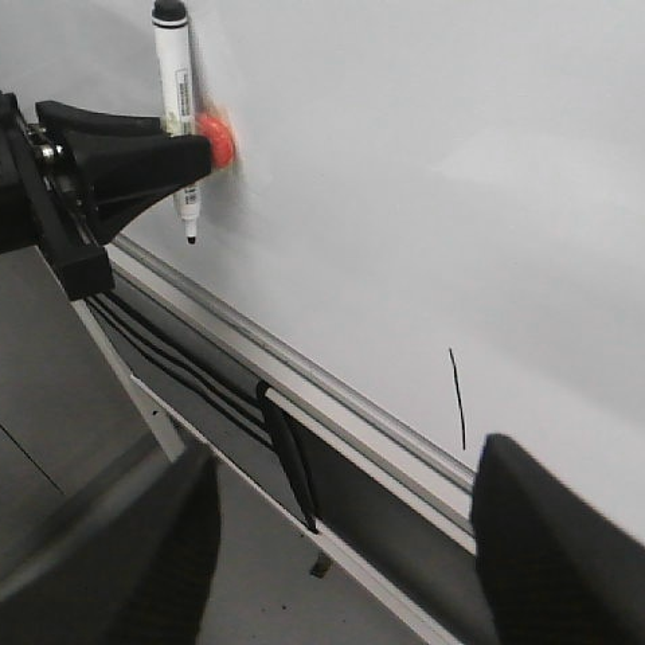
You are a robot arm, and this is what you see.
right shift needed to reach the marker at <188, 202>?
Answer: No
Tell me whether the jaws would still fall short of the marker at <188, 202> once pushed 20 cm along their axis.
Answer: Yes
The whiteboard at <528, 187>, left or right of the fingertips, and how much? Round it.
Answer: Right: 6 cm
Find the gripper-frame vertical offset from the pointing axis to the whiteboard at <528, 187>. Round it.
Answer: Up: 3 cm
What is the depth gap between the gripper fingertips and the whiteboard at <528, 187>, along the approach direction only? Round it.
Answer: Around 13 cm
